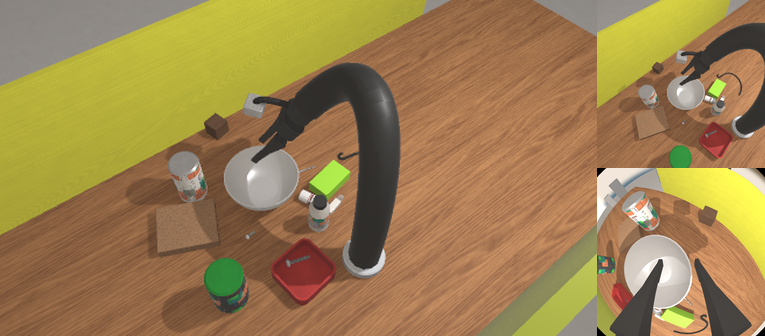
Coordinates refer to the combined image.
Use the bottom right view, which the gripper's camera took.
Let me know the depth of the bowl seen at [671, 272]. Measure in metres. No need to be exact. 0.18
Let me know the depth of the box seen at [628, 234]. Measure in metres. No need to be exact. 0.19
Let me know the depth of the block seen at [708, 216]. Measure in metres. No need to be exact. 0.16
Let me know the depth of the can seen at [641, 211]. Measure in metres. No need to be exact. 0.12
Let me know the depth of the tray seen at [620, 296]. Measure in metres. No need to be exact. 0.18
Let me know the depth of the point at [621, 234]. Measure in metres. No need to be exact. 0.20
